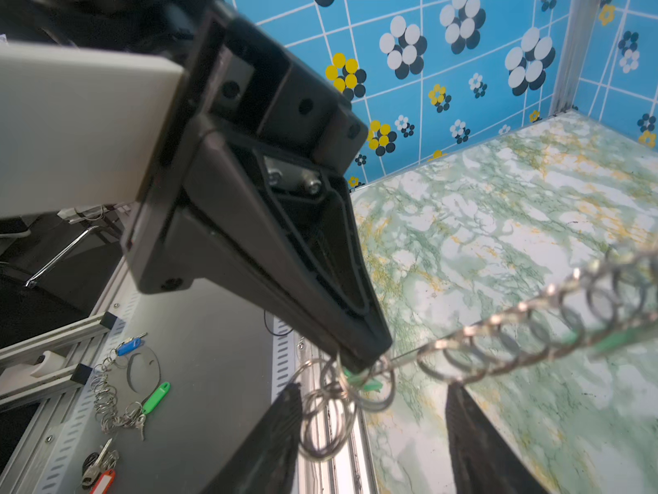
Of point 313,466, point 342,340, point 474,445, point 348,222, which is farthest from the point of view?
point 313,466

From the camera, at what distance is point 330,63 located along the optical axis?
0.608 m

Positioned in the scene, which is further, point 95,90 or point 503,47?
point 503,47

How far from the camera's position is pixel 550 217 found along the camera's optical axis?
0.466 metres

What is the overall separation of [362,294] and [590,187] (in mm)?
641

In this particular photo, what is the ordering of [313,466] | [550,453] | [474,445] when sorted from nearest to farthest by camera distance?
[474,445], [550,453], [313,466]

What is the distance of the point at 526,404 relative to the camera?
31.8cm

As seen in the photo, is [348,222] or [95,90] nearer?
[95,90]

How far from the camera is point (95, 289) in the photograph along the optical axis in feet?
4.697

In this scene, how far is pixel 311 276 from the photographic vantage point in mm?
90

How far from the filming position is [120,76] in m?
0.085

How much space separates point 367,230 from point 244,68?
21.07 inches

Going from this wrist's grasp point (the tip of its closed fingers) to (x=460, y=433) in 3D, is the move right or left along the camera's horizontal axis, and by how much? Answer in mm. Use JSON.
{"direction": "right", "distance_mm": 23}

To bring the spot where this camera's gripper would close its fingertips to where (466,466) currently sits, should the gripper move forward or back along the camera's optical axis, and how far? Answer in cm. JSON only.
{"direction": "back", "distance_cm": 2.0}

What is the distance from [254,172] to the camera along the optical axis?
9.6 cm

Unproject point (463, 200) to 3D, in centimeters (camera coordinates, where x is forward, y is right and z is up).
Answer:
(57.1, 29.8, 9.7)

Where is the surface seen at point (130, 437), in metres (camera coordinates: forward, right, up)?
(0.502, -0.305, -0.280)

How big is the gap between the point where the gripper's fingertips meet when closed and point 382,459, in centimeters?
32.8

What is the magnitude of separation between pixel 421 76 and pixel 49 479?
97.3 cm

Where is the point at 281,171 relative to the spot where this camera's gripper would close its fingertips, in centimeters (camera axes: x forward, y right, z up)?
(1.3, -3.1, 7.5)

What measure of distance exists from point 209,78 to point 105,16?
68 mm

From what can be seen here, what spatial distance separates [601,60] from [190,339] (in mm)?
1089

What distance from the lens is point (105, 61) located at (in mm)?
81

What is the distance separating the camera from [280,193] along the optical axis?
109 mm

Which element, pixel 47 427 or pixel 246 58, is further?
pixel 47 427

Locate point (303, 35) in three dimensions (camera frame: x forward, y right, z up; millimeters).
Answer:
(574, -48, 410)

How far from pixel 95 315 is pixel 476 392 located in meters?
0.780
